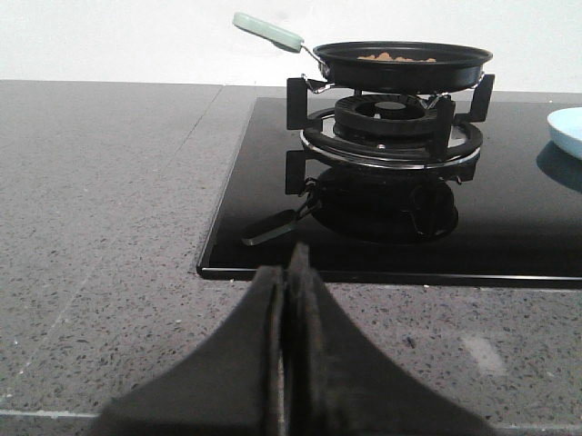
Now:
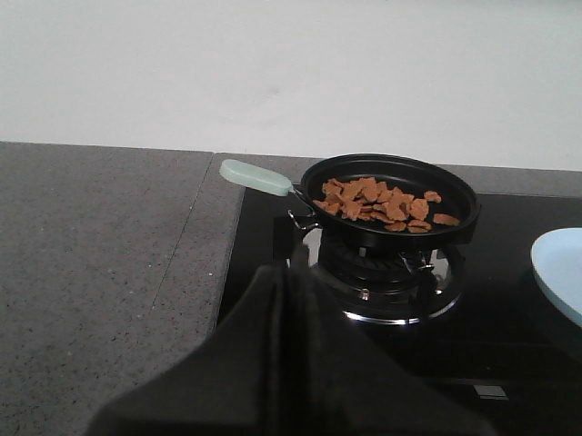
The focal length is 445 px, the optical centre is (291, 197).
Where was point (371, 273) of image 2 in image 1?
[386, 127]
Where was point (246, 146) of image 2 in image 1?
[255, 78]
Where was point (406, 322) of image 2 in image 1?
[423, 166]
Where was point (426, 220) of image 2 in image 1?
hidden
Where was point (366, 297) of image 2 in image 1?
[381, 147]
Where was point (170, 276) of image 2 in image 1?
[184, 149]
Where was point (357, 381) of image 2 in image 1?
on the gripper
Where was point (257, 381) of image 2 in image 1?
on the gripper
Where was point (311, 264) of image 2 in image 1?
[325, 134]
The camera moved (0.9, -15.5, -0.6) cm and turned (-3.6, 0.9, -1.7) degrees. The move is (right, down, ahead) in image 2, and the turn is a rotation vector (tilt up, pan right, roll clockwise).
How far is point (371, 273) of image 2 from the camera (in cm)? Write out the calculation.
Same point in image 1: (386, 127)
Lens distortion: small
Without the rotation = (386, 127) rotated by (3.6, -0.9, 1.7) degrees = (382, 101)
Shift in y = 101 − 273 = -172 px
Pixels from centre = 101 − 197 = -96 px
Depth = (focal length × move down − pixels from centre × move ahead) ÷ shift = (445 × (-15.5) − (-96) × (-0.6)) ÷ (-172) = (-6897.5 − 57.6) ÷ (-172) = -6955.1 ÷ (-172) = 40.4 cm
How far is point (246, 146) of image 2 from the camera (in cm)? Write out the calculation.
Same point in image 1: (255, 78)
Lens distortion: small
Without the rotation = (255, 78) rotated by (3.6, -0.9, 1.7) degrees = (251, 46)
Shift in y = 46 − 146 = -100 px
Pixels from centre = 46 − 197 = -151 px
Depth = (focal length × move down − pixels from centre × move ahead) ÷ shift = (445 × (-15.5) − (-151) × (-0.6)) ÷ (-100) = (-6897.5 − 90.6) ÷ (-100) = -6988.1 ÷ (-100) = 69.9 cm
